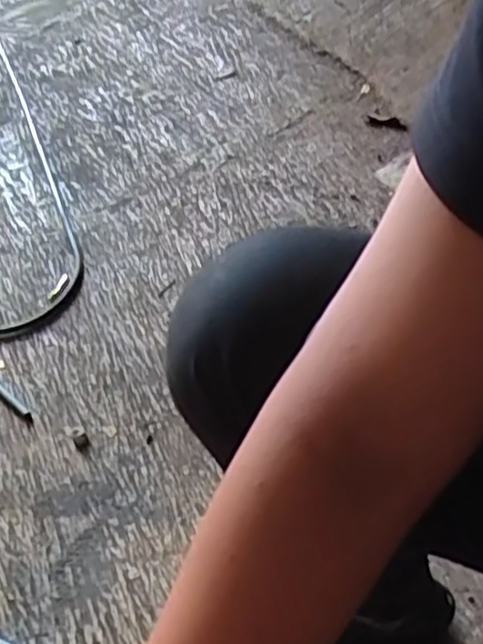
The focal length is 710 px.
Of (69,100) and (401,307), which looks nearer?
(401,307)

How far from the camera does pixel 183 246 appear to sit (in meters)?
1.113

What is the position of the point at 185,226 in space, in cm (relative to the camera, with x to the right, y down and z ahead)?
(-8.9, -15.3, 115.6)

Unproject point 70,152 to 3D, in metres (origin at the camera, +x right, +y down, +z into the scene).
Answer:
(-0.315, -0.313, 1.354)

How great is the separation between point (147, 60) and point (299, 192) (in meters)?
0.617

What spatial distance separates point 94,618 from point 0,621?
10.0cm

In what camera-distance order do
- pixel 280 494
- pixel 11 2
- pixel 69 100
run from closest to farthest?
pixel 280 494
pixel 69 100
pixel 11 2

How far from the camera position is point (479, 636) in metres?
0.658

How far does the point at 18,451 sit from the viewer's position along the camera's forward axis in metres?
0.893

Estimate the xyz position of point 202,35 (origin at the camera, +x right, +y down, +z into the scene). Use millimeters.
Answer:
(-85, -641, 1632)

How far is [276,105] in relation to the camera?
4.522 feet

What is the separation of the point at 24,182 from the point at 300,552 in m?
1.164

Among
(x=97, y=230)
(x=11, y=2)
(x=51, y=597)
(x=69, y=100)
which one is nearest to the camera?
(x=51, y=597)

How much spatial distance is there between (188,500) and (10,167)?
81.3 centimetres

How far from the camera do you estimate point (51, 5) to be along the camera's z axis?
6.433ft

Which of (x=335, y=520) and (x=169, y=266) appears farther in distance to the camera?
(x=169, y=266)

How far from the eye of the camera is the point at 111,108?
145.0cm

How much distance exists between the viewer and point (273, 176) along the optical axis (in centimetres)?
121.6

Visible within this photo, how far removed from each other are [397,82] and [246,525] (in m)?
1.218

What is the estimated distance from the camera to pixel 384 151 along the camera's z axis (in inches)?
48.71

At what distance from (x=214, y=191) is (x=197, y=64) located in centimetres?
45.4

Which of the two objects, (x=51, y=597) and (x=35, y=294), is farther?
(x=35, y=294)

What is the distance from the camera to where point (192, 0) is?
5.721ft
